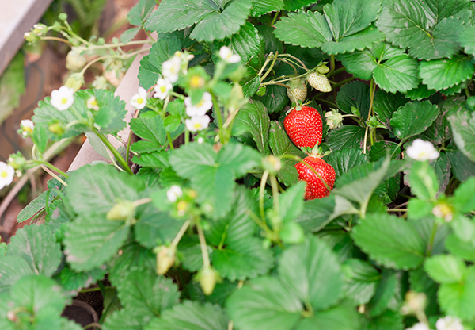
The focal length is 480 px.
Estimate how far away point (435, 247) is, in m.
0.336
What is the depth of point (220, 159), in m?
0.353
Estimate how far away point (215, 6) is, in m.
0.510
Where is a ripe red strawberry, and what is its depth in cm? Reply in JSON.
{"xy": [314, 178], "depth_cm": 45.3}
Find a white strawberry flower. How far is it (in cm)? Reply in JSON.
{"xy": [422, 151], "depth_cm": 34.0}
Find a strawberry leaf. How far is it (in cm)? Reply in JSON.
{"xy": [214, 171], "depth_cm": 34.6}
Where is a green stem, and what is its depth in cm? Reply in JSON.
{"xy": [262, 194], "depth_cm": 36.5}
